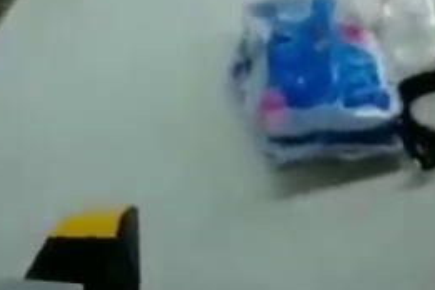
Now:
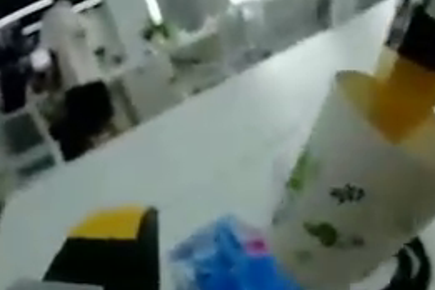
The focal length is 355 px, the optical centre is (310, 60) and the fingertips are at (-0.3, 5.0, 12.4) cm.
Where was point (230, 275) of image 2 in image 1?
[315, 47]
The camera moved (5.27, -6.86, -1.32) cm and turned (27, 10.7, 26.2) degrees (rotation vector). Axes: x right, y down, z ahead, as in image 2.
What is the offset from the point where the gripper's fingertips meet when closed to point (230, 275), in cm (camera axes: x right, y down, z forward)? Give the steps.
In image 1: (315, 47)
Lens distortion: too large to triangulate
Estimated depth ≈ 27.6 cm
Right of the camera ≈ -7.3 cm
Down from the camera ≈ 19.8 cm
Offset = (right, down, depth) − fingertips = (-7.3, 19.8, 27.6) − (-0.3, 5.0, 12.4) = (-7.0, 14.8, 15.2) cm
Between the fingers? no
